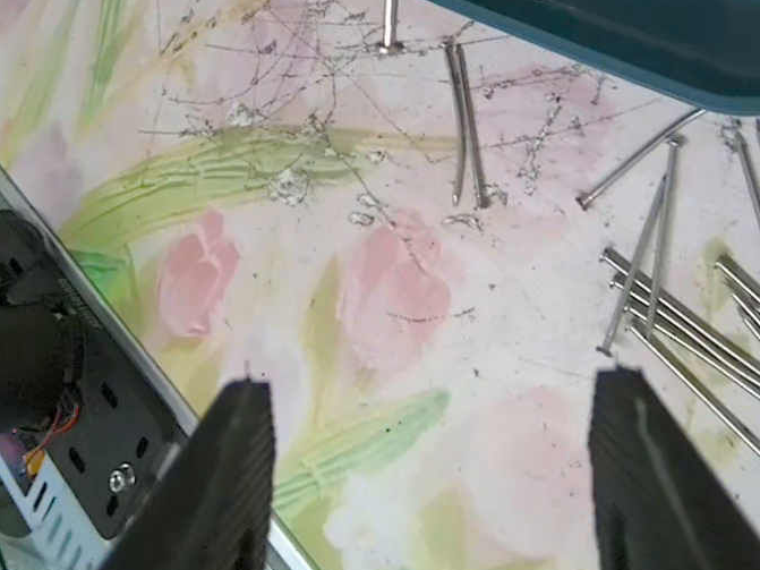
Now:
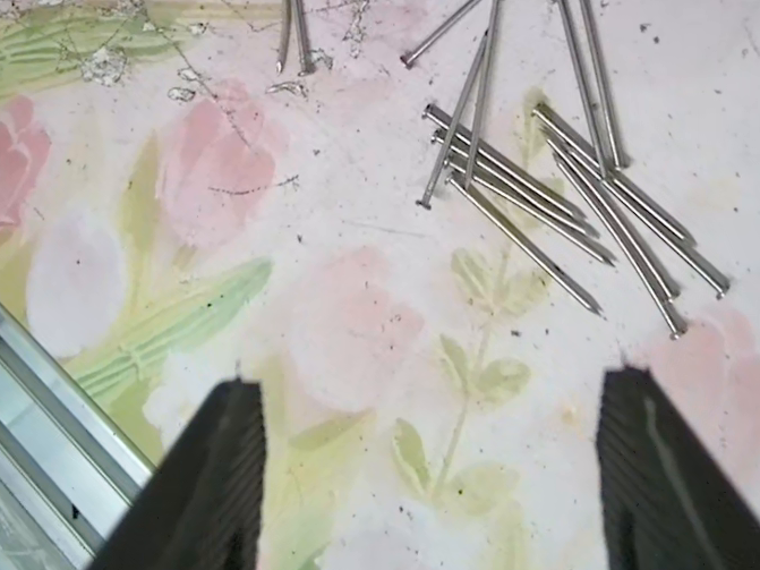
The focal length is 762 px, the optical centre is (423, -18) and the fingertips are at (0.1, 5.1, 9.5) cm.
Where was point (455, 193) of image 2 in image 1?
[637, 342]
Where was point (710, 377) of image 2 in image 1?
out of view
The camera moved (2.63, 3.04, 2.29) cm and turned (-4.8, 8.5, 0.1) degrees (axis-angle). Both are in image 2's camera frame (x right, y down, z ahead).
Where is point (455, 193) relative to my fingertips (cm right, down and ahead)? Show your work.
Same point in image 1: (637, 342)
Lens distortion: small, but non-square pixels can throw off triangulation
Depth ≈ 31.5 cm
Right of the camera ≈ 1.3 cm
Down from the camera ≈ 8.2 cm
From the fingertips = (right, down, depth) - fingertips = (1.3, 8.2, 31.5) - (0.1, 5.1, 9.5) = (1.2, 3.1, 22.0) cm
Between the fingers? no
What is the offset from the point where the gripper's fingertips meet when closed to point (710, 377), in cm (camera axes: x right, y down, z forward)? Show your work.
Same point in image 1: out of view, so can't triangulate
Depth ≈ 27.6 cm
Right of the camera ≈ 10.4 cm
Down from the camera ≈ 13.4 cm
From the fingertips = (right, down, depth) - fingertips = (10.4, 13.4, 27.6) - (0.1, 5.1, 9.5) = (10.3, 8.3, 18.1) cm
Between the fingers? no
